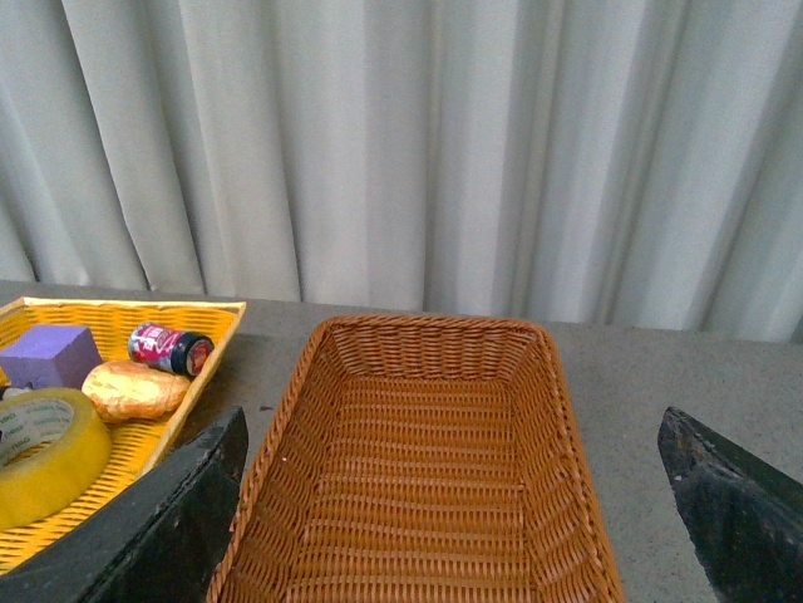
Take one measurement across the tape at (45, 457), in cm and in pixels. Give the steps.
True span: about 11.2 cm
Opposite edges: (55, 387), (55, 513)
Span in pixels = 513 - 387 = 126 px
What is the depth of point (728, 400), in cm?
52.4
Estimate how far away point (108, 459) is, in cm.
44.4
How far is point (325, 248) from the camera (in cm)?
66.1
